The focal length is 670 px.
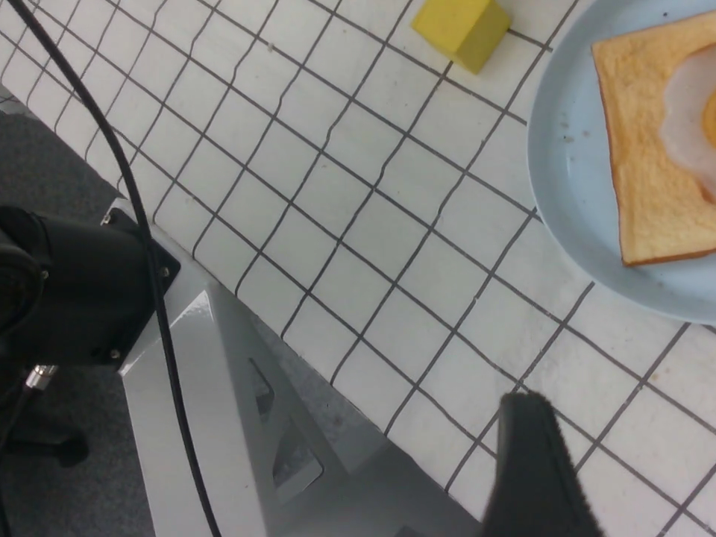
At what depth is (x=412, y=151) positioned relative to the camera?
0.42 meters

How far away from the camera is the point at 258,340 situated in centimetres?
52.5

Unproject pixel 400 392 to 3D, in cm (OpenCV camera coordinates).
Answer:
(2.6, 7.5, 40.3)

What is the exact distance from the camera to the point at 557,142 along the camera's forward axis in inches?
14.55

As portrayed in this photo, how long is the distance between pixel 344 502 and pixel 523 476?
22.90 inches

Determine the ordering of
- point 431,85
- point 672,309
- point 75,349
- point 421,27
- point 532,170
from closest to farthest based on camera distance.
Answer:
point 672,309 < point 532,170 < point 421,27 < point 431,85 < point 75,349

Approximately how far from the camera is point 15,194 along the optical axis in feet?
6.59

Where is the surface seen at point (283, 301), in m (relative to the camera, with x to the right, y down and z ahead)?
(-0.050, 0.022, 0.458)

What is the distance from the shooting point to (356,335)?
42.4cm

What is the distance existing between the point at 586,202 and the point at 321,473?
37.2cm

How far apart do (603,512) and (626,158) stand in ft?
0.59

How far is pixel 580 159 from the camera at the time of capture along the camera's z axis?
36.4cm

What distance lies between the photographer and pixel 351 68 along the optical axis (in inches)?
17.86

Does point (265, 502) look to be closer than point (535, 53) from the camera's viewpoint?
No

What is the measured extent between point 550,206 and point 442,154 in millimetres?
82

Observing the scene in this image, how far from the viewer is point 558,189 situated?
0.36 m

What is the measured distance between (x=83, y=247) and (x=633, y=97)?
348mm

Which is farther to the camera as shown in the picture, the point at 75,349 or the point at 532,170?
the point at 75,349

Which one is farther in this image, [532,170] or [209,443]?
[209,443]

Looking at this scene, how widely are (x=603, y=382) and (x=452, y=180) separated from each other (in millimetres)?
144

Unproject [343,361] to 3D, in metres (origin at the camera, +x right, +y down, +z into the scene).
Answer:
(-0.009, 0.059, 0.427)

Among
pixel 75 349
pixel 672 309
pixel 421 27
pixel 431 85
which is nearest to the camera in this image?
pixel 672 309

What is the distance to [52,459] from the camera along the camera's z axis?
188.6cm
